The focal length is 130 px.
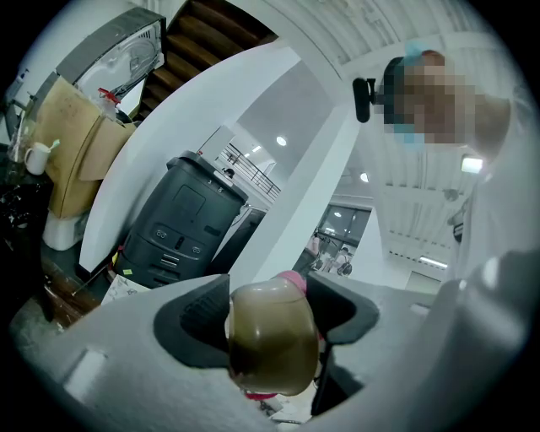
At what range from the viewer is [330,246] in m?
5.71

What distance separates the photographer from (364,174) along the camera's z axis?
4.30 meters

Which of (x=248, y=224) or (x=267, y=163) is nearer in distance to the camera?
(x=248, y=224)

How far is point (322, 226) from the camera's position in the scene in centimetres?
663.2

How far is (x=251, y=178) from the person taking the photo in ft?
18.90

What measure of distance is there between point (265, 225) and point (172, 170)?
633mm

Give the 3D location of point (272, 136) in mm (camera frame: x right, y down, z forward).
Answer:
(136, -3316, 4899)

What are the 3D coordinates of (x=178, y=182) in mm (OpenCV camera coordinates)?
(-501, -175, 603)

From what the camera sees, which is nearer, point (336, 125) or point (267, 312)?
point (267, 312)

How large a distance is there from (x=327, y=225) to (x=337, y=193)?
1798mm

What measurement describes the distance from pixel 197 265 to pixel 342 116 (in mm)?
1575

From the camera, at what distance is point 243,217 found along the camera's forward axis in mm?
1276

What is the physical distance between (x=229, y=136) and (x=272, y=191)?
4746mm

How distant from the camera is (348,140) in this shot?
80.6 cm

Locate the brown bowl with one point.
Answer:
(271, 355)

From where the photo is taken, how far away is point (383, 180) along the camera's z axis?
146.6 centimetres

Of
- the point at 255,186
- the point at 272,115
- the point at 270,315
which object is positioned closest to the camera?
the point at 270,315

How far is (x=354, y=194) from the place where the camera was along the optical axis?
555.1cm
